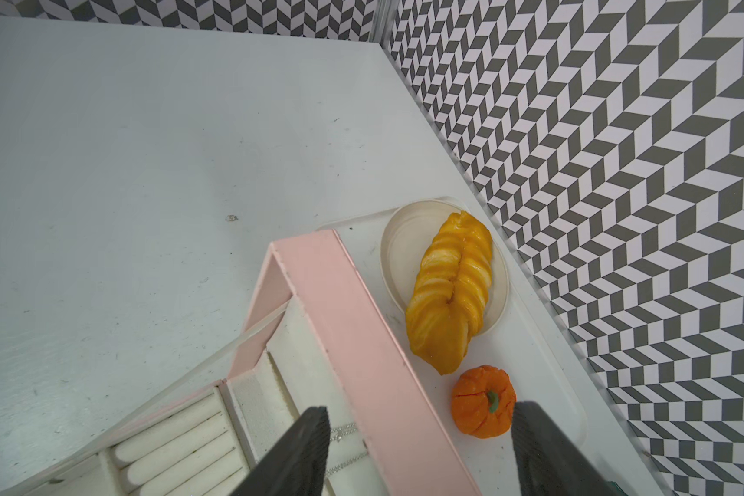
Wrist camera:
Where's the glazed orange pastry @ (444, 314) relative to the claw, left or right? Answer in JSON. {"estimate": "right"}
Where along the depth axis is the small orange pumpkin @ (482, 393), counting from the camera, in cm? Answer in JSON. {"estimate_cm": 32.9}
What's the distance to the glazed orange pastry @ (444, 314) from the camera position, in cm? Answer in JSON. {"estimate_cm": 33.2}
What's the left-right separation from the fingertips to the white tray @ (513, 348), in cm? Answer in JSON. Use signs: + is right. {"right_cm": 15.6}
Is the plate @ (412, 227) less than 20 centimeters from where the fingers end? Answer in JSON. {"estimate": false}
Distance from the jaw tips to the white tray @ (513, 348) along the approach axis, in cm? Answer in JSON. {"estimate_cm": 25.3}
